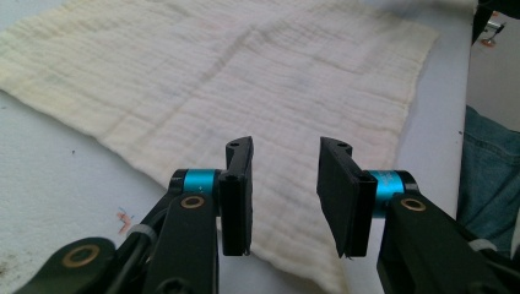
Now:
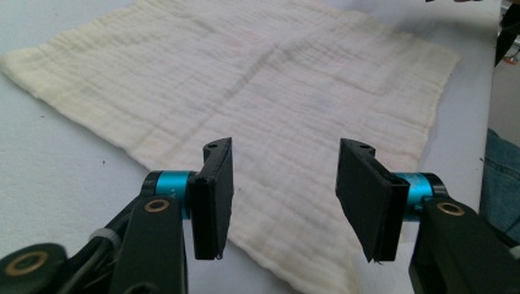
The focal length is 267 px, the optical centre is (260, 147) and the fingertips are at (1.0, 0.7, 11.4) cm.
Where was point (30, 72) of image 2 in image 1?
out of view
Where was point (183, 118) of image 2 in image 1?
[157, 103]
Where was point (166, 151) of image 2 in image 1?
[139, 137]
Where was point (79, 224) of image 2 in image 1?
[47, 217]
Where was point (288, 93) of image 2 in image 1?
[267, 75]
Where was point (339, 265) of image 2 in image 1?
[321, 242]
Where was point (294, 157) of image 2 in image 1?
[274, 137]
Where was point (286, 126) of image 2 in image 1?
[265, 107]
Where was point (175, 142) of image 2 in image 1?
[150, 128]
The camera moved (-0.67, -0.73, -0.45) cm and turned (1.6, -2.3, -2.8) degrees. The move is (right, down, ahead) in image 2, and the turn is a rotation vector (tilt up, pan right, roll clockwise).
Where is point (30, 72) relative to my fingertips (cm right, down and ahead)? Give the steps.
Same point in image 1: out of view, so can't triangulate
Estimated depth: about 19.6 cm
Right of the camera: about -17.1 cm
Down from the camera: about -5.5 cm
Offset = (right, down, depth) - fingertips = (-17.1, -5.5, 19.6) - (1.0, 0.7, 11.4) = (-18.1, -6.2, 8.2) cm
Between the fingers? no
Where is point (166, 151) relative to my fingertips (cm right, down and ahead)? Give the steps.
Same point in image 1: (139, 137)
Lens distortion: small
Without the rotation = (139, 137) rotated by (-1.6, 2.3, 2.8) degrees = (152, 139)
Parallax in x = 152 - 166 = -14 px
Pixels from centre = 152 - 260 = -108 px
Depth = (focal length * move right - pixels from centre * move ahead) / parallax = (267 * (-0.67) - (-108) * (-0.45)) / (-14) = (-178.89 - 48.6) / (-14) = -227.49 / (-14) = 16.2 cm
Right of the camera = (x - centre x) * depth / focal length = (166 - 260) * 16.2 / 267 = -5.7 cm
Down from the camera = (y - centre y) * depth / focal length = (151 - 147) * 16.2 / 267 = 0.2 cm
Offset = (right, down, depth) - fingertips = (-5.7, 0.2, 16.2) - (1.0, 0.7, 11.4) = (-6.7, -0.5, 4.8) cm
Between the fingers? no
